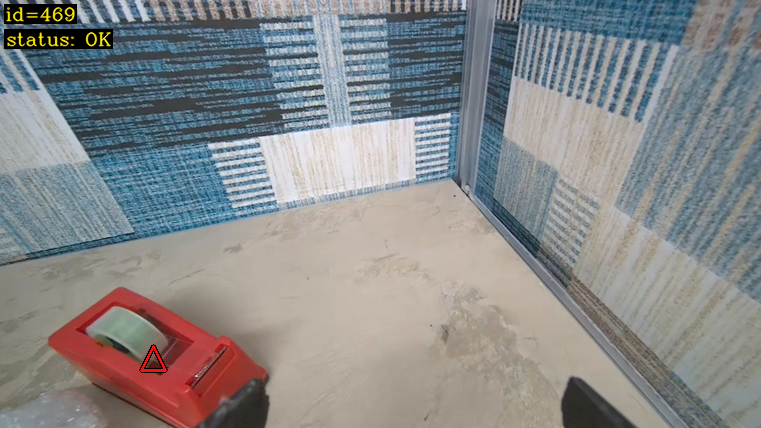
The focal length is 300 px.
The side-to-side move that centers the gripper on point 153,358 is 21.2cm to the left.
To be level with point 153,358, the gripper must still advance 10.8cm.
